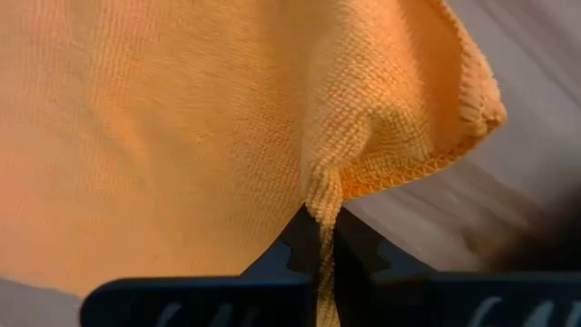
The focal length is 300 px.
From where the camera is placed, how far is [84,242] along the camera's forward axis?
152mm

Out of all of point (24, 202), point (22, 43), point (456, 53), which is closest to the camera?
point (456, 53)

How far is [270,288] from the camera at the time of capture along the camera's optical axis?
0.035 meters

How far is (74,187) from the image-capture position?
0.141m

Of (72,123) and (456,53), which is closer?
(456,53)

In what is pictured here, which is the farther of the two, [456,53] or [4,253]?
[4,253]

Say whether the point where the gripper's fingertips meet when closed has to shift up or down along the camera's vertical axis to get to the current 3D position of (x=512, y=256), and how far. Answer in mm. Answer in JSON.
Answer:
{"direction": "down", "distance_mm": 34}

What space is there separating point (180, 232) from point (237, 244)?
0.031m

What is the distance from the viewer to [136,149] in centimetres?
13.6

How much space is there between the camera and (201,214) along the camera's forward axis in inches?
5.79

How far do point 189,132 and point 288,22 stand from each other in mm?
64

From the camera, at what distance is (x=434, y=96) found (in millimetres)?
99

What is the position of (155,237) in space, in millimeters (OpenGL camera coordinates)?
(-73, -38, -153)

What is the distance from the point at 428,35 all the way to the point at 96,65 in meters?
0.130

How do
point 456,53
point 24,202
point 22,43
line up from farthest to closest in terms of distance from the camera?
point 24,202 > point 22,43 > point 456,53

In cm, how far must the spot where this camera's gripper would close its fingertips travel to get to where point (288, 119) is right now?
4.4

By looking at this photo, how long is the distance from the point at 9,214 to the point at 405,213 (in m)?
0.198

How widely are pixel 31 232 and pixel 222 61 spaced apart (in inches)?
5.19

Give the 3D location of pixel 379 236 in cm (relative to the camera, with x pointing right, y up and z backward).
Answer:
(2.2, -1.8, -7.6)

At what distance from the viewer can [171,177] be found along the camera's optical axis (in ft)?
0.466

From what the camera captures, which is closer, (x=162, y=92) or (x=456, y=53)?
(x=456, y=53)

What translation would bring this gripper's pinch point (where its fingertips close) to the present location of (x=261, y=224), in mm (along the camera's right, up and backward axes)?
(-26, -10, -32)

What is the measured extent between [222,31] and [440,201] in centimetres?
13.3

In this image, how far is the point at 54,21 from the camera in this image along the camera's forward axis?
4.51 inches

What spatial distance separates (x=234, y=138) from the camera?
0.437ft

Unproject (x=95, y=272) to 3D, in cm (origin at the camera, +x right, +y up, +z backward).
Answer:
(-10.8, -5.8, -15.8)

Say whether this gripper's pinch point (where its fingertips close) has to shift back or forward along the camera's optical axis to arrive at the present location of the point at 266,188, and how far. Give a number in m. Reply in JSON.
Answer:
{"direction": "forward", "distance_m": 0.027}
